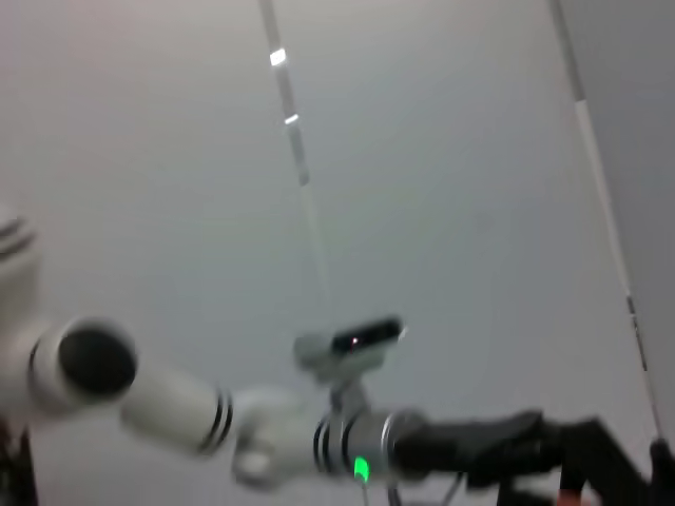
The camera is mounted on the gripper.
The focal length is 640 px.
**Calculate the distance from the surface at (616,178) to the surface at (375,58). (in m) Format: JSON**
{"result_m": 0.346}

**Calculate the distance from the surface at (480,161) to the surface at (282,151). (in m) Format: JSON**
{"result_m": 0.259}

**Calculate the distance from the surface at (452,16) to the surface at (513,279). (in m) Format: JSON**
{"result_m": 0.354}

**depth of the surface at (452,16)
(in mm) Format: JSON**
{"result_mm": 842}

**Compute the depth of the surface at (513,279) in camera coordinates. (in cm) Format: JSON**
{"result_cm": 83.7}

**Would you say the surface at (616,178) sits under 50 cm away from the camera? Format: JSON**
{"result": false}

